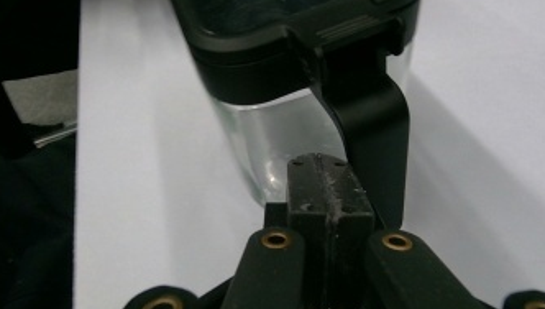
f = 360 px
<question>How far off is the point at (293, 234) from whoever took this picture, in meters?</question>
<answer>0.072 meters</answer>
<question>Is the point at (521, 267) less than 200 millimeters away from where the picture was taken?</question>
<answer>Yes</answer>
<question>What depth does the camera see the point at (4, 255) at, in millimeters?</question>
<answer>276 millimeters</answer>
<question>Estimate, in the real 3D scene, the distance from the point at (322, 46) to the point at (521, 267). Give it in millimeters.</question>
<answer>111 millimeters</answer>
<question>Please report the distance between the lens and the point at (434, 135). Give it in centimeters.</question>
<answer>17.0 centimeters</answer>
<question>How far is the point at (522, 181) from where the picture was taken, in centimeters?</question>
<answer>14.7 centimeters</answer>
